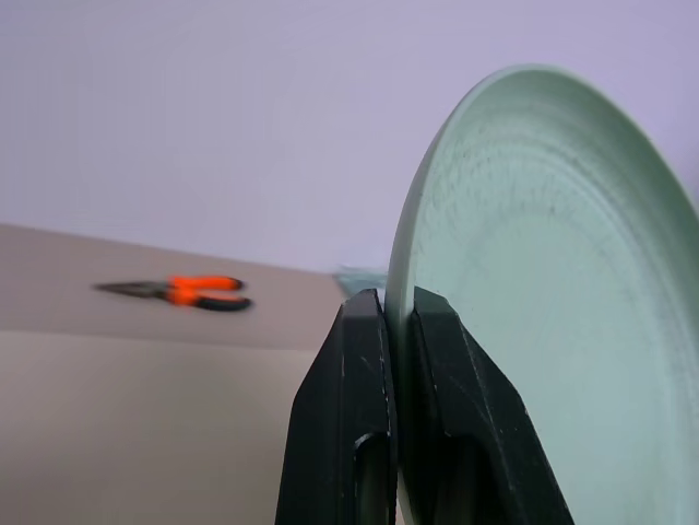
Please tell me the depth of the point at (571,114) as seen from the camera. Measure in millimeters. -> About 166 millimeters from the camera.
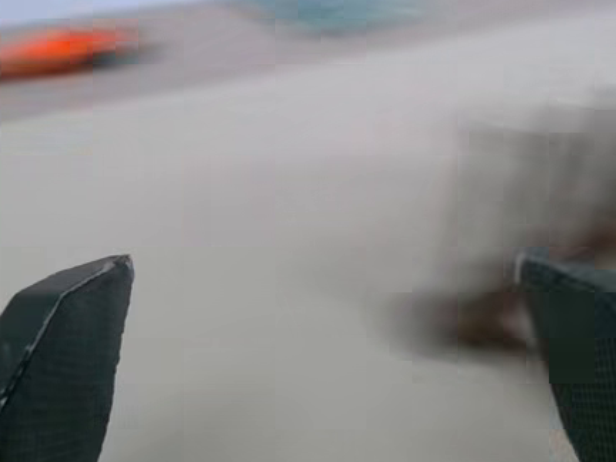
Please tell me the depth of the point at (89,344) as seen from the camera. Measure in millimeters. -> About 80 millimeters from the camera.
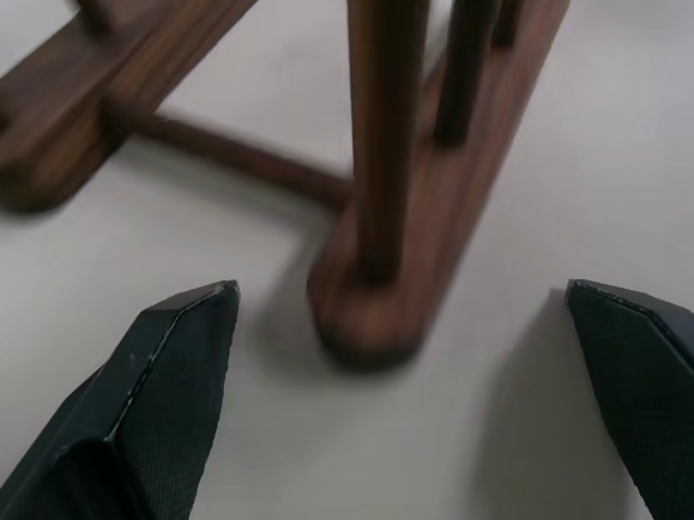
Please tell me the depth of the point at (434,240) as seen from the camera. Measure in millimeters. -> About 98 millimeters from the camera.
